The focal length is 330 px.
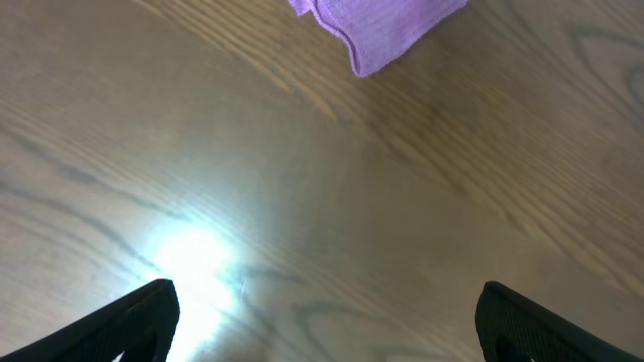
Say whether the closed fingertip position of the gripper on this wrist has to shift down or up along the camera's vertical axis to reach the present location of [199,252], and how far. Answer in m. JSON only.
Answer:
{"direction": "down", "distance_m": 0.046}

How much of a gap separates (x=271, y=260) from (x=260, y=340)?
0.095m

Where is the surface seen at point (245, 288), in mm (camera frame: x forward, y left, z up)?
(373, 91, -121)

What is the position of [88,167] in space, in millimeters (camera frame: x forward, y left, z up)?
(351, 256, 16)

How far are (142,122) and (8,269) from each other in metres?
0.212

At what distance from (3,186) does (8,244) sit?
6.3 cm

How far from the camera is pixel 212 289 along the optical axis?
36.9cm

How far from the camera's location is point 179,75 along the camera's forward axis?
35.6 centimetres

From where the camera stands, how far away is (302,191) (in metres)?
0.375

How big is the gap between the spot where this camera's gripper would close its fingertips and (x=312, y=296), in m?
0.303

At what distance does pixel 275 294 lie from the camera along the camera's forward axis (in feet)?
1.236

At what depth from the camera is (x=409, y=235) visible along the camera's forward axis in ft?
1.280

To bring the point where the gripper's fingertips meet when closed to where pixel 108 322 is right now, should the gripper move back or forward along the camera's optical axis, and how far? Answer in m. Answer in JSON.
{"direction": "back", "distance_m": 0.028}

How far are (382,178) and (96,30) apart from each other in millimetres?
353

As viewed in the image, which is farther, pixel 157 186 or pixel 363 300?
pixel 363 300

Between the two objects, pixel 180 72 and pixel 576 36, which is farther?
pixel 576 36

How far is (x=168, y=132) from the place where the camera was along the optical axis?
357mm

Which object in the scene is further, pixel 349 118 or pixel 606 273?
pixel 606 273

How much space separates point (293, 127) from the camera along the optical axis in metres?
0.371

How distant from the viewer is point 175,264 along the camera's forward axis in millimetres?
364

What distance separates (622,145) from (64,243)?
678 mm

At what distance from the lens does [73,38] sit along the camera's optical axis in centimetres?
34.5

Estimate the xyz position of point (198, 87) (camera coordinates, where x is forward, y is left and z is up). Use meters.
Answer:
(0.359, 0.138, 0.104)

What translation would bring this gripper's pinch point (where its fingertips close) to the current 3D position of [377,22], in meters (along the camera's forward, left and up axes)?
(0.218, -0.052, 0.188)

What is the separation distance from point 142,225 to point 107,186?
0.057 meters
